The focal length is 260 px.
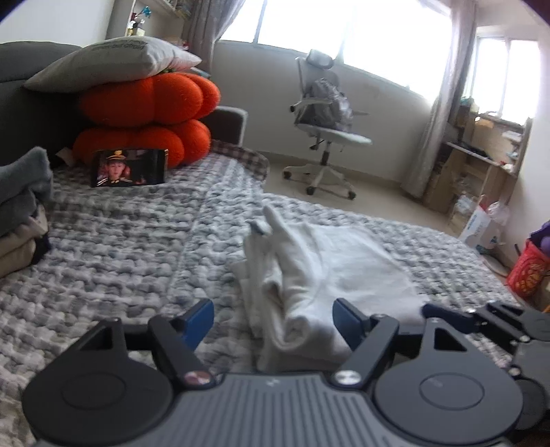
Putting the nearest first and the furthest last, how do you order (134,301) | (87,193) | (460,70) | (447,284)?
(134,301) < (447,284) < (87,193) < (460,70)

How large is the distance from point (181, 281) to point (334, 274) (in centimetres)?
14.4

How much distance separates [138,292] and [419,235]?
484mm

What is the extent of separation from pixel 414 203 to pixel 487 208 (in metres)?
0.839

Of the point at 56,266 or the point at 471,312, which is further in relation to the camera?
the point at 56,266

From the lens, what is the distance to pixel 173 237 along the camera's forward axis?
318mm

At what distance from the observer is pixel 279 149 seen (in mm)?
2247

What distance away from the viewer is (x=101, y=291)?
0.219 m

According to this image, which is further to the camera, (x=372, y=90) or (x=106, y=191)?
(x=372, y=90)

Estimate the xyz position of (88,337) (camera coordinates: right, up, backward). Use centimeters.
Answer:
(-6.8, -3.5, -7.3)

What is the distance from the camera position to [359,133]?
2191 millimetres

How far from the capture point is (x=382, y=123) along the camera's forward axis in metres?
2.136

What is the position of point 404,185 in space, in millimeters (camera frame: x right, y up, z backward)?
(1357, 585, -2347)

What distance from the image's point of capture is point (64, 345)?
15.4cm

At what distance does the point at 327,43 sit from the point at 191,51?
1.189 metres

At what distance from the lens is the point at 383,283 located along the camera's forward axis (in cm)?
20.8

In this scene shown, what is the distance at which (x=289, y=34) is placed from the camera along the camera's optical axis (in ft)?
5.643

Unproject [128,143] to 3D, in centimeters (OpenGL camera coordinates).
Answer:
(-30.1, 20.9, -45.2)

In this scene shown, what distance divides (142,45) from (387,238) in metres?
0.599

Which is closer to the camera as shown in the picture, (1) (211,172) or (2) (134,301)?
(2) (134,301)

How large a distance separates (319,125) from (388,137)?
1.014 metres

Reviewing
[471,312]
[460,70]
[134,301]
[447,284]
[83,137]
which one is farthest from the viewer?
[460,70]

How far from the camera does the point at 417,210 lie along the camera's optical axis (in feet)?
6.742
